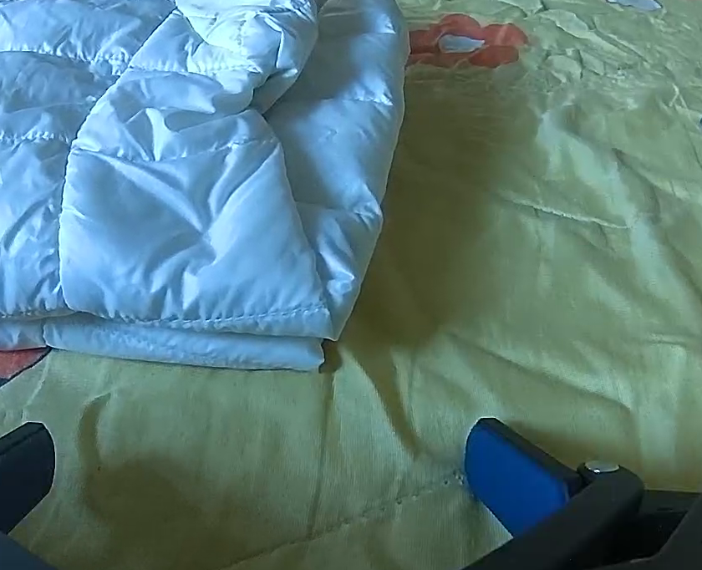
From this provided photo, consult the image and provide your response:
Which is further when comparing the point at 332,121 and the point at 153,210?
the point at 332,121

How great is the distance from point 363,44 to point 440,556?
0.621 feet

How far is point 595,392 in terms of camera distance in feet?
0.52

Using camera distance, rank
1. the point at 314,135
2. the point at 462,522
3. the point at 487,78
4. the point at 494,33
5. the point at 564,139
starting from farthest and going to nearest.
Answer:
the point at 494,33
the point at 487,78
the point at 564,139
the point at 314,135
the point at 462,522

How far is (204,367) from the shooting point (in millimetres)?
171

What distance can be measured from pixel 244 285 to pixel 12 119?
88 mm

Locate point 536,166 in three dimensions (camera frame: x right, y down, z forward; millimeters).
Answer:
(80, -50, 256)

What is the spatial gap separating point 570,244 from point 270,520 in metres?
0.14

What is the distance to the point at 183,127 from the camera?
6.55 inches

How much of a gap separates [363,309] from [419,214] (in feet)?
0.19

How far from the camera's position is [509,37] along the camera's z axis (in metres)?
0.41

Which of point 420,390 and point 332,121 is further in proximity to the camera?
point 332,121

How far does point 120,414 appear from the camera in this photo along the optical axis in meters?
0.16

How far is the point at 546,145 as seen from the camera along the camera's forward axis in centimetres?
27.1

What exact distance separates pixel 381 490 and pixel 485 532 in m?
0.03

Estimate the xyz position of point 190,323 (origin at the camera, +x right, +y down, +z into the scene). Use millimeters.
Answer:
(-39, 9, 148)

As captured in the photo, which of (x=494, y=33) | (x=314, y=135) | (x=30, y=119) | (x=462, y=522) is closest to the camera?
(x=462, y=522)

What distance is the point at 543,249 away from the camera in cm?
20.9

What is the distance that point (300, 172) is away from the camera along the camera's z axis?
176mm

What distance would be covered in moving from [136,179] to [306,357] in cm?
6.5

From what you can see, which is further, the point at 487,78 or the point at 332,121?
the point at 487,78

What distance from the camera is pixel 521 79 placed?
1.115ft

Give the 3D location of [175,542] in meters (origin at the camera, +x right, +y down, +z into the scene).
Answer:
(-0.038, 0.059, 0.129)
